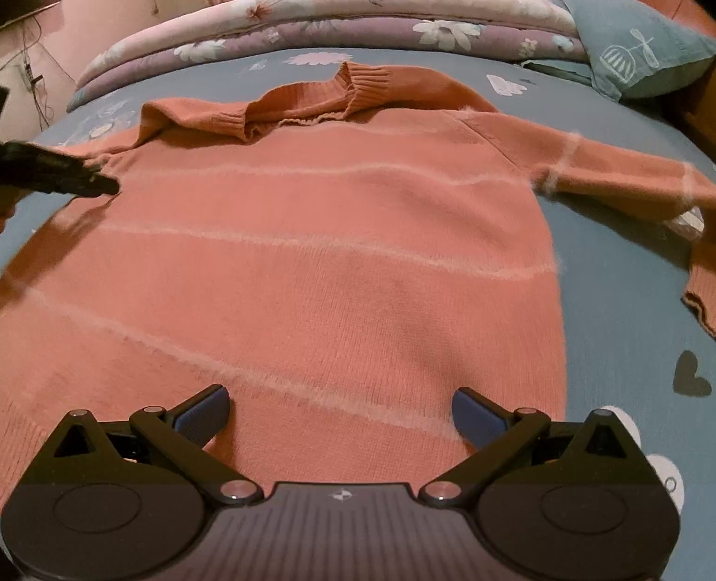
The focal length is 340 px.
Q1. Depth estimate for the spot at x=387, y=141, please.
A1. About 0.284 meters

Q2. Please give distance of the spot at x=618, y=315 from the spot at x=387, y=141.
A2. About 0.227 meters

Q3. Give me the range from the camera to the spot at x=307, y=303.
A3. About 0.171 meters

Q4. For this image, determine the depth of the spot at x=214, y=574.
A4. About 0.031 meters

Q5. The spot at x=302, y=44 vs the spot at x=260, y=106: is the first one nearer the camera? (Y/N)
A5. N

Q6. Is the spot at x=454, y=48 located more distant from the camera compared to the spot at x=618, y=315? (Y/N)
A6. Y

